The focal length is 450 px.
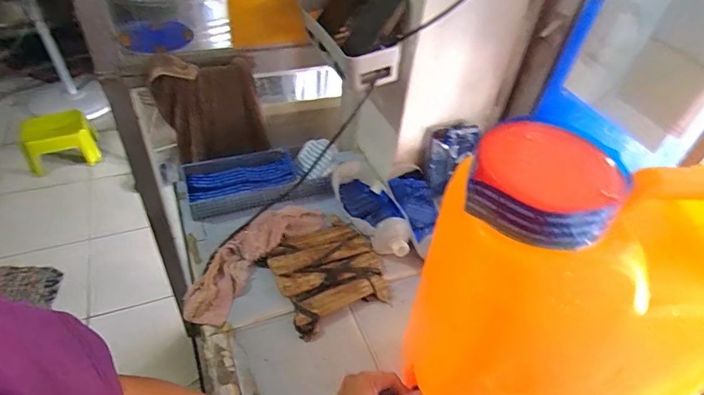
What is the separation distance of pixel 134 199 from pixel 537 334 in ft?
6.66

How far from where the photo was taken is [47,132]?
6.574 ft

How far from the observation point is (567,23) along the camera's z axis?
2.485ft

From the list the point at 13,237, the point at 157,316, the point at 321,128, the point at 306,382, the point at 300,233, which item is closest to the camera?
the point at 306,382

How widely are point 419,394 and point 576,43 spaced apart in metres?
0.63

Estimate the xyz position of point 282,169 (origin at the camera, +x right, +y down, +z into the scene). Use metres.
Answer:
(-0.148, -0.060, 0.954)

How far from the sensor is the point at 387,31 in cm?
77.1

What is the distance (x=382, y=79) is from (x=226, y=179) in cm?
38.1

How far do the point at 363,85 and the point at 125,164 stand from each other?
1791 mm

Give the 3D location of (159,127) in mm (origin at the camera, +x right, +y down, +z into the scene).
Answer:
(-1058, -388, 2454)

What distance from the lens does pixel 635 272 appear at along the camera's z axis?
36.7 centimetres

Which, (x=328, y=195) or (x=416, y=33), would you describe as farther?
(x=328, y=195)

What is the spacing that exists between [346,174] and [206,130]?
1.219 ft

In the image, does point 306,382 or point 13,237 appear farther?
point 13,237

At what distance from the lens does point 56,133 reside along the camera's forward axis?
2.01 meters

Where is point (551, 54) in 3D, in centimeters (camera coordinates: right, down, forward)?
(35.6, -25.5, 79.8)

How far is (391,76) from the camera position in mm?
798

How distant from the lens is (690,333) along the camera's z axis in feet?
1.31

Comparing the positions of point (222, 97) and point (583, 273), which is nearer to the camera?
point (583, 273)

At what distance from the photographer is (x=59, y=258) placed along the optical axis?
1.87m

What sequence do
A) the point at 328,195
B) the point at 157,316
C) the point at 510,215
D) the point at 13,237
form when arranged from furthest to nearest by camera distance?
the point at 13,237 > the point at 157,316 > the point at 328,195 > the point at 510,215

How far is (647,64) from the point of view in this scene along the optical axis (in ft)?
2.11

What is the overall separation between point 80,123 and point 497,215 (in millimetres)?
2279
